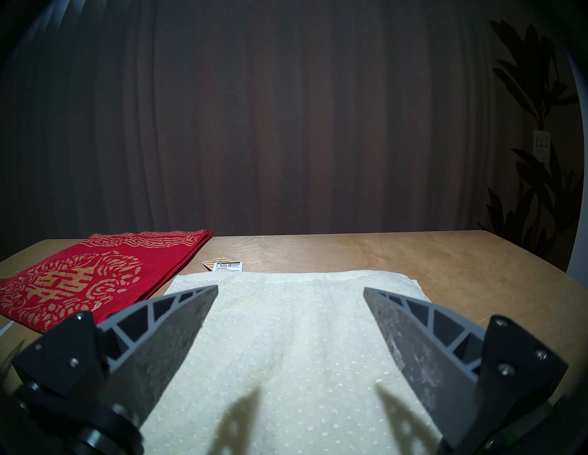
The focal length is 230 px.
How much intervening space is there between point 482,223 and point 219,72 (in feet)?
4.59

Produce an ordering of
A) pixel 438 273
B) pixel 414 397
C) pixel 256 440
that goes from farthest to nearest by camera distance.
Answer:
pixel 438 273
pixel 414 397
pixel 256 440

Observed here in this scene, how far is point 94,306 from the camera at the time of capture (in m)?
0.22

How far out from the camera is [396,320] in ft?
0.27

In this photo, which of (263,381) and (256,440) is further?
(263,381)

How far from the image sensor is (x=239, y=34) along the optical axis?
0.82 metres

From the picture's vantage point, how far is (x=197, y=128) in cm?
93.5

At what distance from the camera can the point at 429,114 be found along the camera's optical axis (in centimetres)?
87.1

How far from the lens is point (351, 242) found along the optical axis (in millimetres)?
433

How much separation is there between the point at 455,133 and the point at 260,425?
1192 millimetres

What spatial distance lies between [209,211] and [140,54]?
0.80 metres

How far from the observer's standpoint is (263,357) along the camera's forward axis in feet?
0.55

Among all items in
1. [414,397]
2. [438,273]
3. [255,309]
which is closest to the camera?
[414,397]

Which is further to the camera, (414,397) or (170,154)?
(170,154)

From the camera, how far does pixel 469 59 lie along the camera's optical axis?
78.1 centimetres

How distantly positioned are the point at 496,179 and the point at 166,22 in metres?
1.71

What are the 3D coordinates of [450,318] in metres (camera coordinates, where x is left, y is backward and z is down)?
(-0.053, -0.066, 0.030)

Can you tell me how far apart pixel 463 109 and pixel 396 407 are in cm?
118.8

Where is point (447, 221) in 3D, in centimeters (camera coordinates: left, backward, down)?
(-74.2, -99.2, -1.9)

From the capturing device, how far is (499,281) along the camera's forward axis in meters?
0.27

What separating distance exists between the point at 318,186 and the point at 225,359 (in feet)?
2.89

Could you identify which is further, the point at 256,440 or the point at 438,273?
the point at 438,273

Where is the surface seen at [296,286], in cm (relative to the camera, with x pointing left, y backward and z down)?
(-0.7, -26.9, 7.4)
